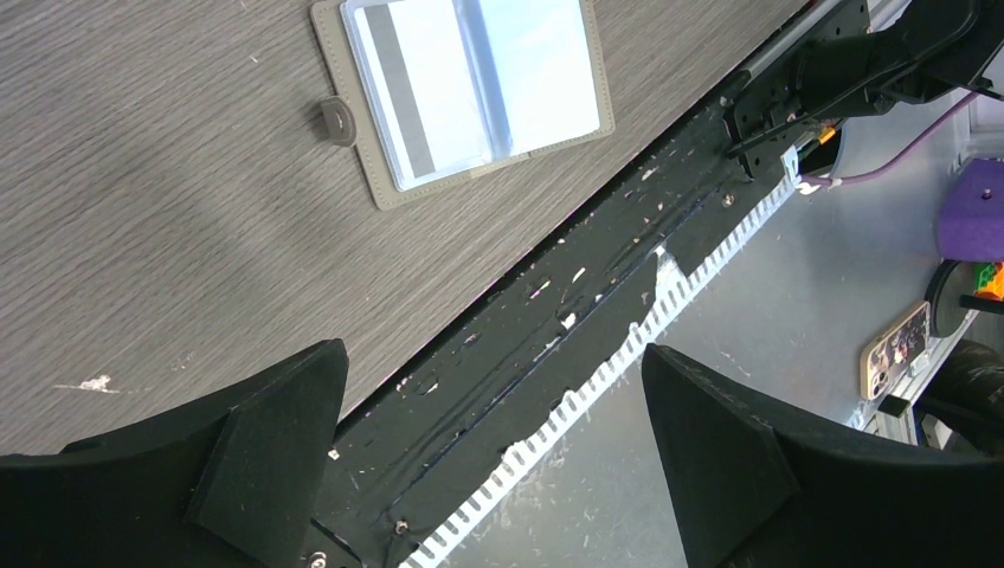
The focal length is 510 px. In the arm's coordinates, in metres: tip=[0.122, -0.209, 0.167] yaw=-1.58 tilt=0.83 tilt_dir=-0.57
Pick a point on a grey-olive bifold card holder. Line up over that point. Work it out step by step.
Grey-olive bifold card holder: pixel (469, 77)
Where the gripper would land: (351, 271)
Gap right in the picture ≈ 0.065 m
Gap up in the picture ≈ 0.105 m
Picture right, in the arm's axes = (cos(yaw), sin(yaw)) = (cos(-1.58), sin(-1.58)) = (-0.009, -1.000)
Picture up, in the arm's axes = (-sin(yaw), cos(yaw)) = (1.000, -0.009)
Move = gap right × picture right + gap up × picture up = 0.065 × (-0.009, -1.000) + 0.105 × (1.000, -0.009) = (0.104, -0.066) m
Goal = tip + move = (0.122, -0.209) + (0.104, -0.066) = (0.226, -0.275) m
Length of the move = √(0.104² + (-0.066)²) = 0.123 m
Lined up before moving (within 0.02 m)? 0.123 ≥ 0.02, so no
